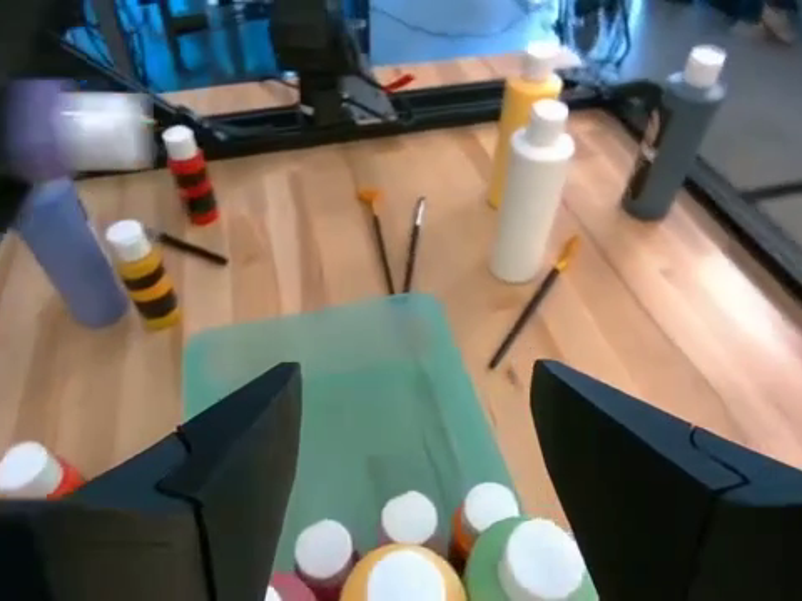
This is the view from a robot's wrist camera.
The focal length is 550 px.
Q1. my fingertips and the purple bottle near column 52, row 226: how far apart?
A1. 0.382 m.

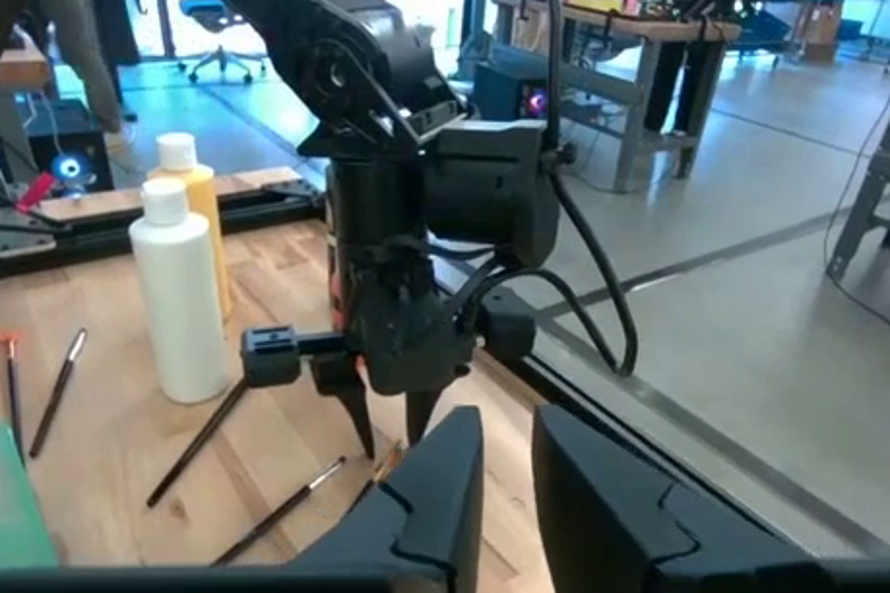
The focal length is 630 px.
Q2. my fingertips and the bottle near column 173, row 247: how far apart?
A2. 0.362 m.

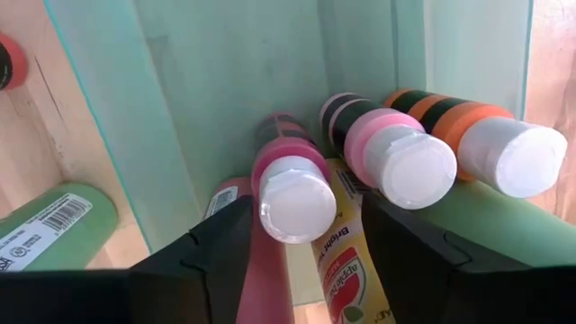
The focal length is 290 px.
Q3. my fingertips and the pink bottle near column 291, row 175: how far apart?
A3. 0.018 m.

